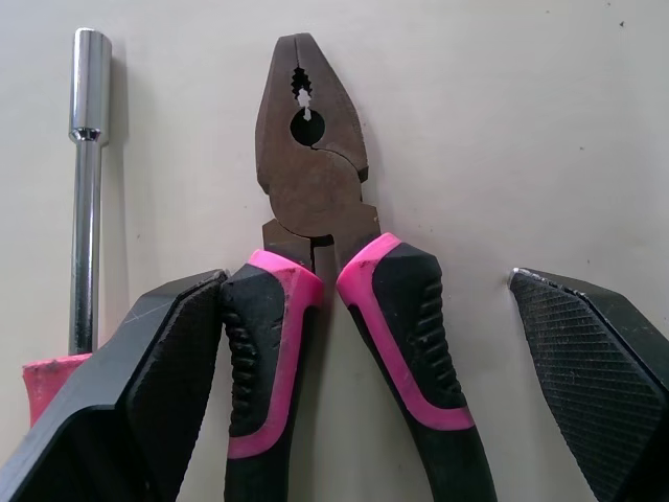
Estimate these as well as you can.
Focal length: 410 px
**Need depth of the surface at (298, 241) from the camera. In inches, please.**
3.8

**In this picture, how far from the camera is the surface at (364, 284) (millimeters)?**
84

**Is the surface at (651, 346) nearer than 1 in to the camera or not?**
nope

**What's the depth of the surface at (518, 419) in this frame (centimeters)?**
9.5

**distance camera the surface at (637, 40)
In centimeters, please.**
11.2

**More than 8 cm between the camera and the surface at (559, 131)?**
yep

